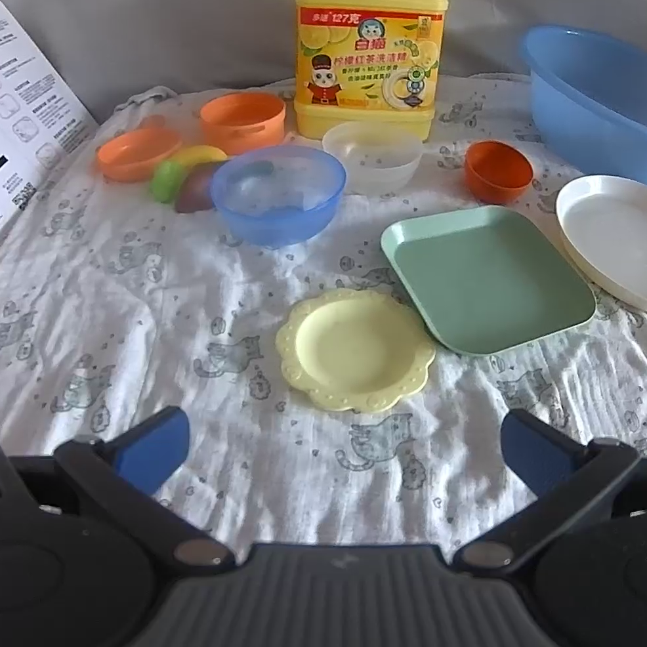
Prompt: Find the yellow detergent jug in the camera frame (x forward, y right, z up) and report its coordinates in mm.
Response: 422, 28, 254

